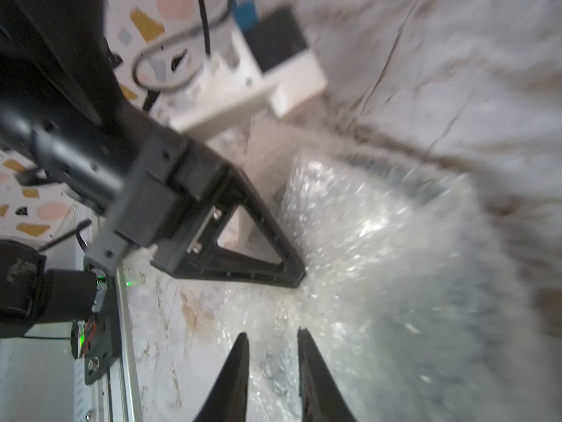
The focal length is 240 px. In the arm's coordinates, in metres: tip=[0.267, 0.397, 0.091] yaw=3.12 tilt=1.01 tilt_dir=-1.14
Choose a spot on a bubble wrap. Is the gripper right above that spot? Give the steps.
Bubble wrap: at (408, 301)
Going straight down, the gripper lands at: (336, 335)
Offset right in the image ≈ 0.043 m
Offset up in the image ≈ 0.018 m
Image right, in the arm's axes = (cos(yaw), sin(yaw)) = (cos(3.12), sin(3.12)) = (-1.000, 0.022)
Image up, in the arm's axes = (-sin(yaw), cos(yaw)) = (-0.022, -1.000)
Move = offset right · image right + offset up · image up = 0.043 · (-1.000, 0.022) + 0.018 · (-0.022, -1.000) = (-0.043, -0.017) m
New position = tip + move = (0.267, 0.397) + (-0.043, -0.017) = (0.224, 0.380) m
Distance to move = √((-0.043)² + (-0.017)²) = 0.046 m
Lined up (within 0.02 m)? 0.046 ≥ 0.02, so no
